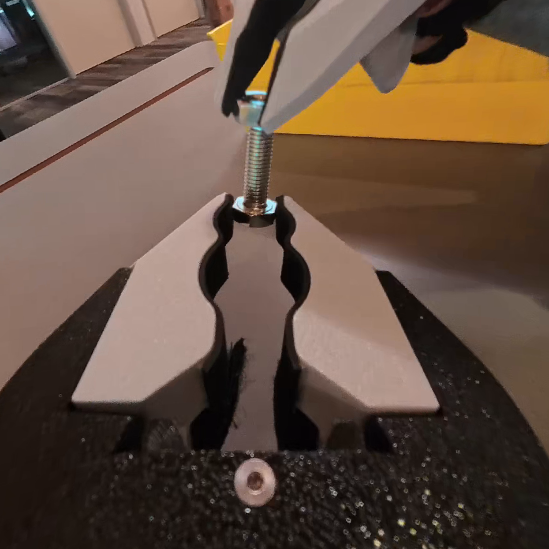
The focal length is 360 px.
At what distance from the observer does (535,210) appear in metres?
0.233

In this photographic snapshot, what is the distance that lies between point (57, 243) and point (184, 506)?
300 mm

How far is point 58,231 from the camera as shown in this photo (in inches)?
11.92

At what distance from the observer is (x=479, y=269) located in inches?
8.23

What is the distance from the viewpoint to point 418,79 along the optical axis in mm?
268

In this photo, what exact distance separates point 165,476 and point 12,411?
1.26 inches

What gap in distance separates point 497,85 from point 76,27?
4.443 m

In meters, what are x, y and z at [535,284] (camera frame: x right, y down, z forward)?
(0.135, 0.003, 0.197)

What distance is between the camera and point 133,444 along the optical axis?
65mm

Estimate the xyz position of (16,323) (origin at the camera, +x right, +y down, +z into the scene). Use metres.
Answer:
(-0.176, 0.032, 0.234)

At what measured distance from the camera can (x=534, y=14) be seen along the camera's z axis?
0.523 ft

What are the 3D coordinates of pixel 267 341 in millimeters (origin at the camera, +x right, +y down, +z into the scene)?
(-5, 34, 198)

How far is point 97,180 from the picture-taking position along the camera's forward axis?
0.355 metres

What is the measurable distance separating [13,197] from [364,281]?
417mm

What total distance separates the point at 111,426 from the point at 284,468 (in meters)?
0.030

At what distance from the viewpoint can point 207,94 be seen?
1.583 feet

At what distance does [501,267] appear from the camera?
8.20 inches
